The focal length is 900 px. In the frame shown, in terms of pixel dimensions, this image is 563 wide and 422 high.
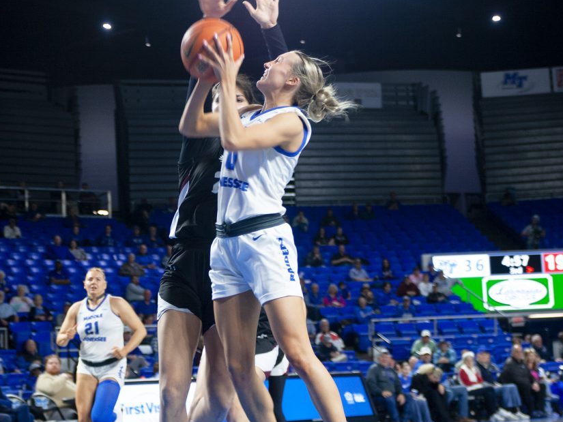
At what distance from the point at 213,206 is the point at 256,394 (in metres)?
1.11

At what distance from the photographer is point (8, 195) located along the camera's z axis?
2615 cm

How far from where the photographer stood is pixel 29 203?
947 inches

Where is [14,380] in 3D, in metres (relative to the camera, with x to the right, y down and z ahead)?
(-4.28, 2.72, 14.30)

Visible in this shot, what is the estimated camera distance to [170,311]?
4.86 meters

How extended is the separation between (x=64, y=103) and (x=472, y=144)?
1401 cm

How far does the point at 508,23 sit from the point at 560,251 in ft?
25.9

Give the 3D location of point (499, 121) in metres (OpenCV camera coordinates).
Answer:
(7.65, -3.16, 31.65)

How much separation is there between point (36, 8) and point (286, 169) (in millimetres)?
20923

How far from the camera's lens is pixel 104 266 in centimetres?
2077

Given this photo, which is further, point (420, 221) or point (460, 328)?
point (420, 221)

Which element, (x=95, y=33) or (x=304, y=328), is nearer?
(x=304, y=328)

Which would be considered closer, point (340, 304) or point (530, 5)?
point (340, 304)

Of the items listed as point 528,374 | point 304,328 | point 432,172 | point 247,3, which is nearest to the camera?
point 304,328

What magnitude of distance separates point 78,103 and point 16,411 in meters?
17.4

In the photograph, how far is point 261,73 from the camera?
29.0 metres

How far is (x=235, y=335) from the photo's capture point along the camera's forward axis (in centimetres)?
457

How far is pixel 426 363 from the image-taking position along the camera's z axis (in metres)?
17.2

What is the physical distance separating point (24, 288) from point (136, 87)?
41.5ft

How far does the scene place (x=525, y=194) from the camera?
102 feet

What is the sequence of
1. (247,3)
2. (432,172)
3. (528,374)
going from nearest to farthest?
1. (247,3)
2. (528,374)
3. (432,172)

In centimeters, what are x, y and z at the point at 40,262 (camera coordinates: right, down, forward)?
(-538, 114, 1993)

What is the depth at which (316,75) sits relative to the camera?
4.77 metres
